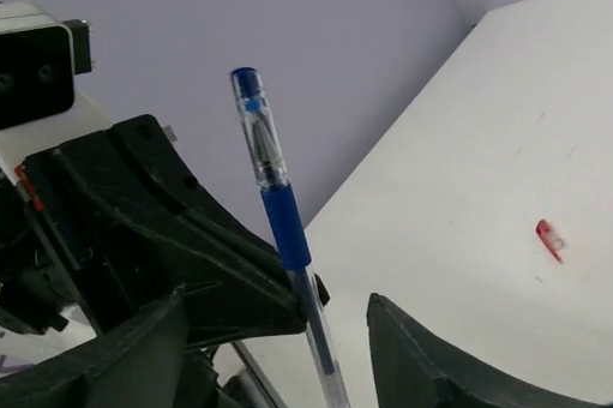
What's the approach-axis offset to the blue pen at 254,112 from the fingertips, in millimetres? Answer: 35mm
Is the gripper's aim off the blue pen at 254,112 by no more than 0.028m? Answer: No
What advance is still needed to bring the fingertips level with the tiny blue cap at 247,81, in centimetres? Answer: 3.9cm
